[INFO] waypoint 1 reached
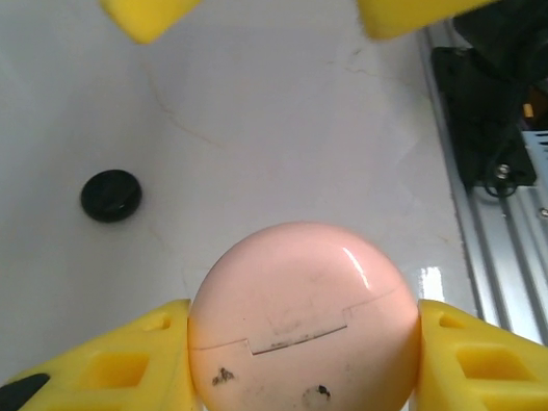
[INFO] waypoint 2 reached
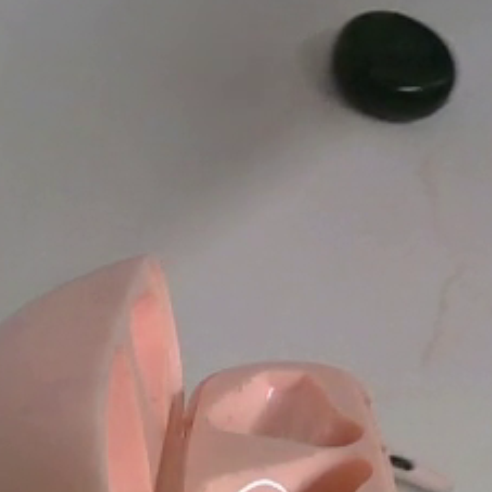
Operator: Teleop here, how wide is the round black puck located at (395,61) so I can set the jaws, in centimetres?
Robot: 4.8
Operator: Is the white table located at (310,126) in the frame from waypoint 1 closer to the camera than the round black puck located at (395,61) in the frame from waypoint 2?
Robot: no
